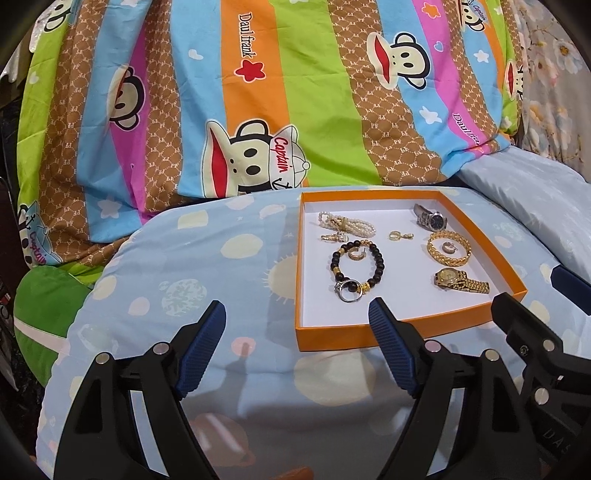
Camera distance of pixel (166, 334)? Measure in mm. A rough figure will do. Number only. 164
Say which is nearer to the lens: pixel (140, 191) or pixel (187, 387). pixel (187, 387)
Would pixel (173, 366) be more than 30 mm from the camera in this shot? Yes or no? yes
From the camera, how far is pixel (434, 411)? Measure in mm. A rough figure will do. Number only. 40
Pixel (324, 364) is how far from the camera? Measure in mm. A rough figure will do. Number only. 138
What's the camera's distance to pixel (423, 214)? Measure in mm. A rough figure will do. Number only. 262
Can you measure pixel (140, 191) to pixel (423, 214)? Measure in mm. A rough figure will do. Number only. 561
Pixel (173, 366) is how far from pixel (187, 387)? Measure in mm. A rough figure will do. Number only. 9
